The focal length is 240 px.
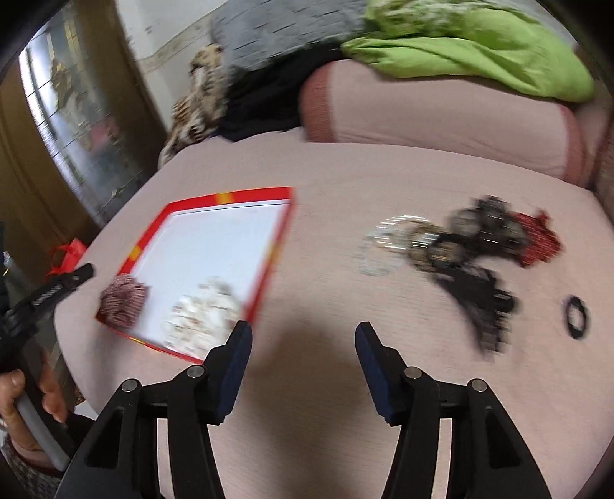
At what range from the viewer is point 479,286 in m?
0.170

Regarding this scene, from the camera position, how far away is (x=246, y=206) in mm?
370

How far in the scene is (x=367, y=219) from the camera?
30.1cm

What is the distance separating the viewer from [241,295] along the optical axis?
0.255 meters

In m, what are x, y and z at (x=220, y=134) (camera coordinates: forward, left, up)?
(0.684, 0.283, 0.445)

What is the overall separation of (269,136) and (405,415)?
671 mm

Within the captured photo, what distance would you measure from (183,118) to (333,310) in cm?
83.8

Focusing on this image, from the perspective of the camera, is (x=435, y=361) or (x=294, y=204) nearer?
(x=435, y=361)

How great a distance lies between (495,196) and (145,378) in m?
0.557

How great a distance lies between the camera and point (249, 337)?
0.110 metres

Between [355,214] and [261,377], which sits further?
[355,214]

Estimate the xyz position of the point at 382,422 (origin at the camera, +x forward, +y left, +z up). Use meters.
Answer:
(0.147, -0.062, -0.123)

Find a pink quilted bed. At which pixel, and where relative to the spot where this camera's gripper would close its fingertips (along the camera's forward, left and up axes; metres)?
[307,384], offset (0.054, -0.003, -0.065)

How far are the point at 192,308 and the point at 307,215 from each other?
7.85 inches

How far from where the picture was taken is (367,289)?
0.234 metres

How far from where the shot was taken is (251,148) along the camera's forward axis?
0.549 metres

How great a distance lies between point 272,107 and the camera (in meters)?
0.557

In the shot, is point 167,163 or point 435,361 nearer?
point 435,361
